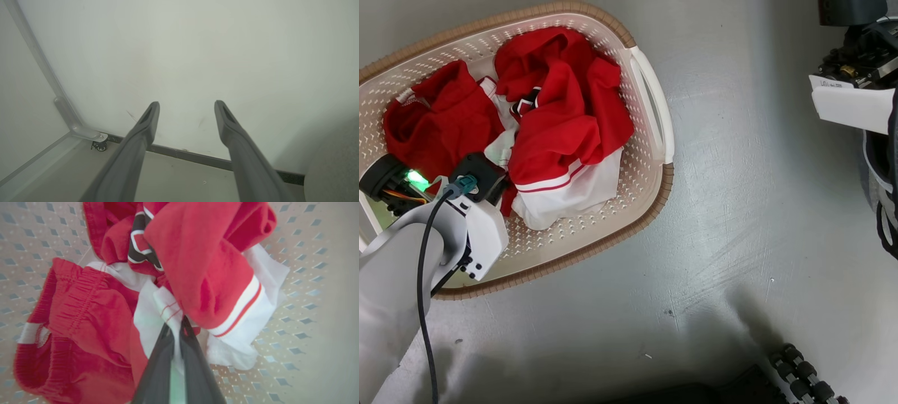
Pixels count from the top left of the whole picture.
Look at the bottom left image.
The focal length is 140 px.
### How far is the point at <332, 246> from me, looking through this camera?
93mm

